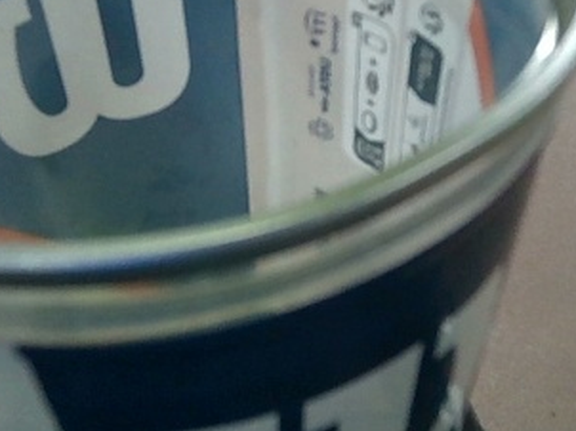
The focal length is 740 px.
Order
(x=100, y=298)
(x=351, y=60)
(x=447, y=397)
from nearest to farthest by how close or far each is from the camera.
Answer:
(x=100, y=298) → (x=447, y=397) → (x=351, y=60)

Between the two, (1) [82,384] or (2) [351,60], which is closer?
(1) [82,384]

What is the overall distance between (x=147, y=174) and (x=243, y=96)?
0.026m

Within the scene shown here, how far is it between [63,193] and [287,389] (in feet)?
0.301

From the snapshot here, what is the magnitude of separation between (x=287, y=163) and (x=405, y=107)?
34 millimetres

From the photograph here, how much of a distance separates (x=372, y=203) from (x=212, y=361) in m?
0.019

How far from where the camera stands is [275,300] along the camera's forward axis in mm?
61

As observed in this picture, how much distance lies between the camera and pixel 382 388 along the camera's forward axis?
0.077 m

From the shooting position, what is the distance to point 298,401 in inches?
2.80

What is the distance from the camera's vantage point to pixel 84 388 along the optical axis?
65mm

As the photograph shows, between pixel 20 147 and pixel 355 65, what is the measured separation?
64 mm

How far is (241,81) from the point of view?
0.147m

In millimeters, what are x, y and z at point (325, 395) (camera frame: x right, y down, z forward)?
(3, 17, 72)

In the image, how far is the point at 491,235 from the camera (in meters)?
0.073

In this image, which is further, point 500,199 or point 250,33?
point 250,33

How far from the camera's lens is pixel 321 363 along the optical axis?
6.8 centimetres

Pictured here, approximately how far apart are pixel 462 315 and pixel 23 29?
9.3cm

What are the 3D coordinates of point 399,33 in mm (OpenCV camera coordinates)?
(19, -31, 124)

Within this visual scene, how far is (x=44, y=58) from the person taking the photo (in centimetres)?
13.3

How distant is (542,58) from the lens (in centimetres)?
7.7

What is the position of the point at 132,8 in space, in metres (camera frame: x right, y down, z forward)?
(-0.029, -0.039, 0.136)

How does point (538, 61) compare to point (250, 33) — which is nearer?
point (538, 61)

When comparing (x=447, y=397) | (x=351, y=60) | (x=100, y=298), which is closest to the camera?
(x=100, y=298)
